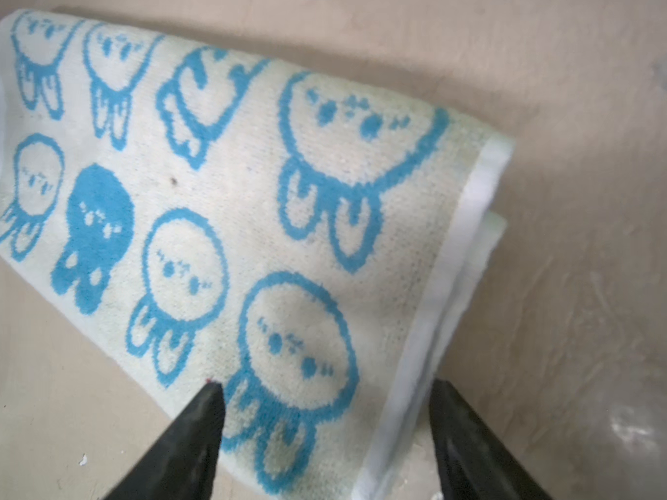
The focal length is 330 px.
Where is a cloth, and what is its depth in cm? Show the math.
Location: (238, 209)
Opposite edges: (170, 414), (269, 59)
Size in pixels = sqrt((269 - 170)**2 + (414 - 59)**2) = 369 px
True size ~ 13.4 cm
Depth = focal length * true size / size in pixels = 330 * 13.4 / 369 = 12.0 cm
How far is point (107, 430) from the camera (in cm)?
18.4
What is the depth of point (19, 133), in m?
0.188
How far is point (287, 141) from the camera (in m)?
0.103
